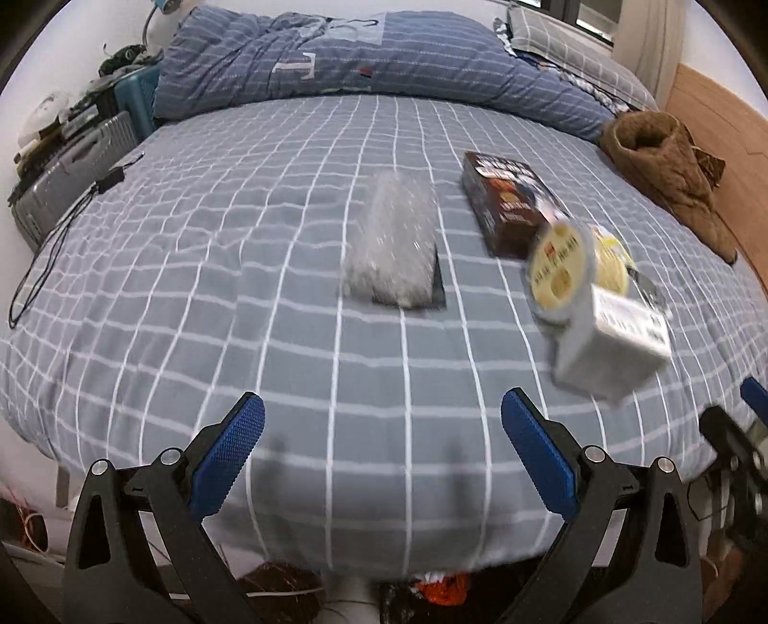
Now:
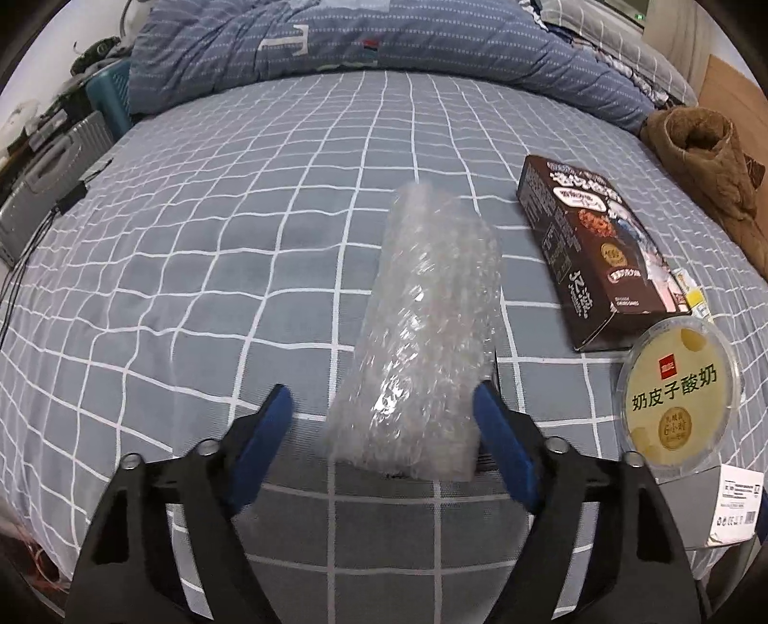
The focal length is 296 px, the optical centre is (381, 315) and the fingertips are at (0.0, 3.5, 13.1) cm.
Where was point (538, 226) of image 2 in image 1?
[471, 194]
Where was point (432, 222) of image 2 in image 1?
[395, 188]
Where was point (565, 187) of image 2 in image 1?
[485, 167]
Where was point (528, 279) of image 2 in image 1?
[462, 221]
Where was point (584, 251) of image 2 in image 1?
[490, 198]
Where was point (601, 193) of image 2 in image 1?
[515, 171]
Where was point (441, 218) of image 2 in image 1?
[401, 186]
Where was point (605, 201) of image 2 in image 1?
[516, 174]
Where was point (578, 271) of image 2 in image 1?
[487, 209]
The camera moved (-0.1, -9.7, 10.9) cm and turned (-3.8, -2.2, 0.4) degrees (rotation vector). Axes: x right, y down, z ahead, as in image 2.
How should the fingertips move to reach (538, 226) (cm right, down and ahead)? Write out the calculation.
Match in image 1: (471, 194)
Lens distortion: too large to triangulate
Depth by eye ≈ 18.9 cm
Right of the camera ≈ 11.6 cm
Down from the camera ≈ -6.6 cm
From the fingertips = (right, down, depth) - fingertips = (11.6, -6.6, 18.9) - (0.0, 3.5, 13.1) = (11.6, -10.1, 5.8) cm
Between the fingers? no
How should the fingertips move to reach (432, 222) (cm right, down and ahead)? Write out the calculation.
Match in image 1: (395, 188)
Lens distortion: too large to triangulate
Depth by eye ≈ 13.8 cm
Right of the camera ≈ 2.5 cm
Down from the camera ≈ -4.6 cm
From the fingertips = (right, down, depth) - fingertips = (2.5, -4.6, 13.8) - (0.0, 3.5, 13.1) = (2.5, -8.1, 0.7) cm
Between the fingers? no
